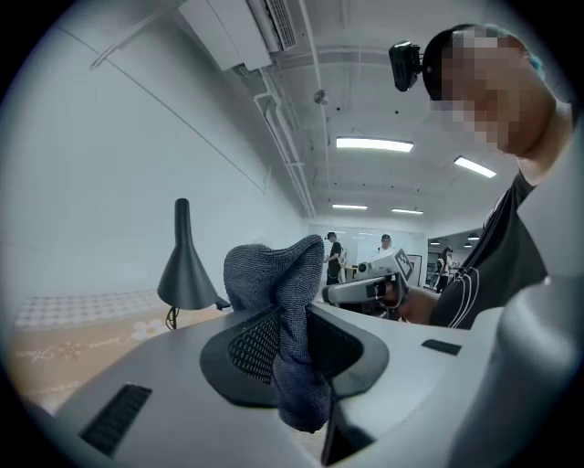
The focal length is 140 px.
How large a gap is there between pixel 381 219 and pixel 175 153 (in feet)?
20.004

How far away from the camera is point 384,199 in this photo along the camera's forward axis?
15.117ft

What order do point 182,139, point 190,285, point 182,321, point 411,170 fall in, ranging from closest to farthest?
1. point 190,285
2. point 182,321
3. point 182,139
4. point 411,170

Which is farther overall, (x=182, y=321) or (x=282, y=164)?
(x=282, y=164)

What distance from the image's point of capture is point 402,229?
4.543 m

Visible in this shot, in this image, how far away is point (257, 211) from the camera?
92.64 inches

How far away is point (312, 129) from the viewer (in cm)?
260.0

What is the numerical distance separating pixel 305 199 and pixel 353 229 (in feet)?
8.090

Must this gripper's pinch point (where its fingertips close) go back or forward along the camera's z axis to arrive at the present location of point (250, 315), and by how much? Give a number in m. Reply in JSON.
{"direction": "back", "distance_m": 0.031}

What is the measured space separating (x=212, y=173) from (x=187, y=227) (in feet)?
4.250

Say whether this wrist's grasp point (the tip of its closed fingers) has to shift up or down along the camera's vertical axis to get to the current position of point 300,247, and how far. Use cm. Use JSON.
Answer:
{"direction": "up", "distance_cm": 4.4}

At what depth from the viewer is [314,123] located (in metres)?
2.292

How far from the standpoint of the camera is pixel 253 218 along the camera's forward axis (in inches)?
87.69

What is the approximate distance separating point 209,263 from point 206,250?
15.1cm

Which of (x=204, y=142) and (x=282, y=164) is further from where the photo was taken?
(x=282, y=164)

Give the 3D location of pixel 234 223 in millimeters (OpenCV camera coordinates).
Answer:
(-758, -150, 1756)

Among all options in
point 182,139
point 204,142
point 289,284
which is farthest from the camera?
point 204,142

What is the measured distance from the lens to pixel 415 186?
11.555 feet

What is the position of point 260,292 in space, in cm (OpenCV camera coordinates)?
(-2.3, 4.3, 9.8)

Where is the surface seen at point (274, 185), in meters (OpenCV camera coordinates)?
(-0.360, -1.078, 2.873)

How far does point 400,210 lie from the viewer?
4.465m

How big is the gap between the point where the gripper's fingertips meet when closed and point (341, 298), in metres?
0.099

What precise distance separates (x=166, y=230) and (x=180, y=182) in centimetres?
42.7

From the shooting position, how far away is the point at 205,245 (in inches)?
51.47

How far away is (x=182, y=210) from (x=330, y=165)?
427.1cm

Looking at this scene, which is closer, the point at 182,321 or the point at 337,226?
the point at 182,321

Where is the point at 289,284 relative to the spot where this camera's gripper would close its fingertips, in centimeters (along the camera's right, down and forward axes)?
(-0.9, -1.7, -1.4)
